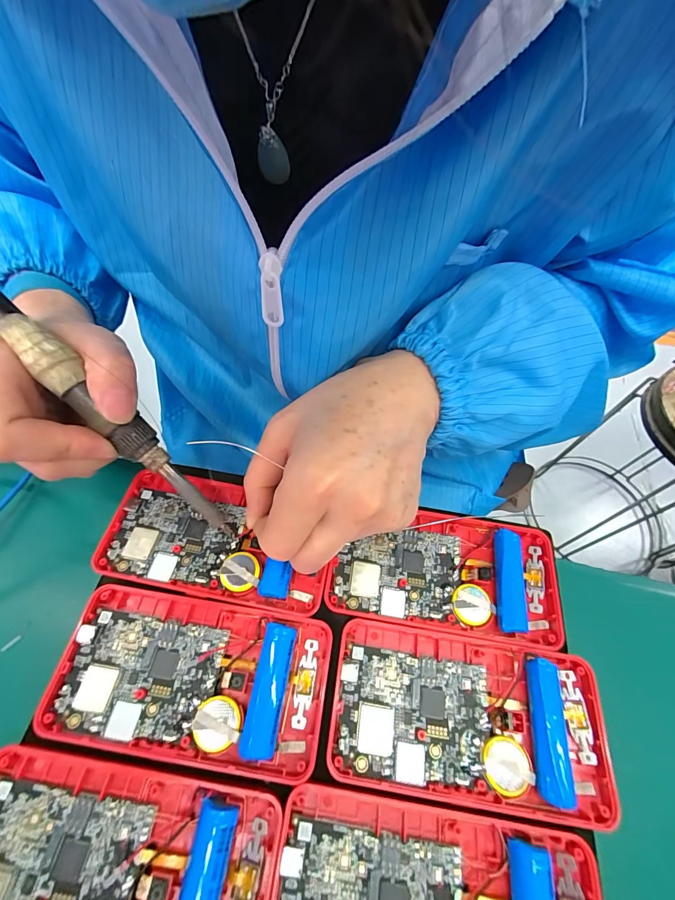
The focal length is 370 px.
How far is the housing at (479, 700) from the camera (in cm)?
16.7
